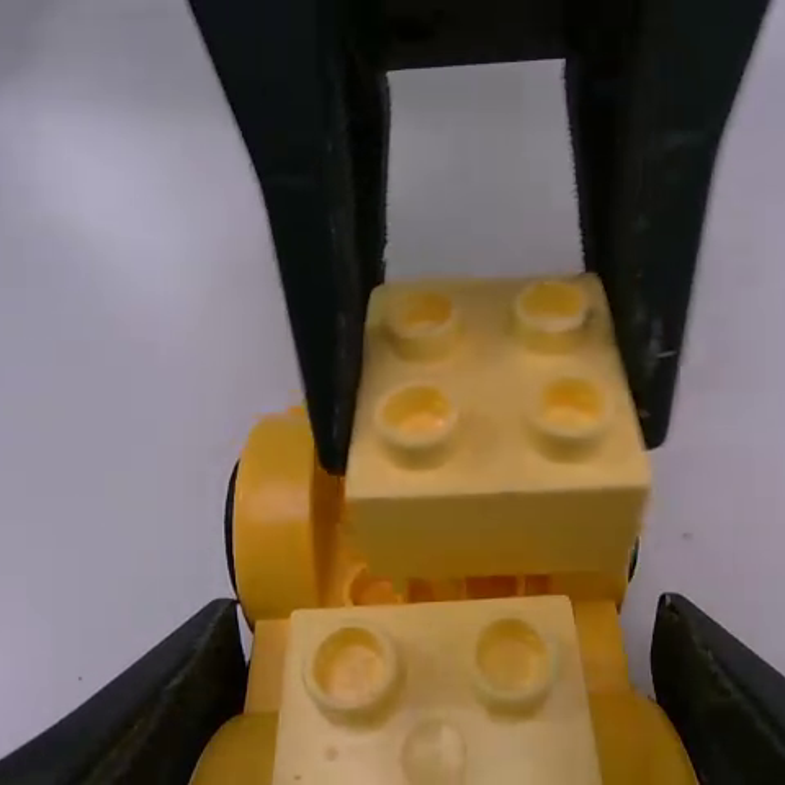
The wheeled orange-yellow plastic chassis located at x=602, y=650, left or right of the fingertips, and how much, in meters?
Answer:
0.020 meters right
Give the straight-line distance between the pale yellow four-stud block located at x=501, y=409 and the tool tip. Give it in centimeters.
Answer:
Approx. 4.0 centimeters
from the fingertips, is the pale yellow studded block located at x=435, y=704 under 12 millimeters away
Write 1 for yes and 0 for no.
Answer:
0
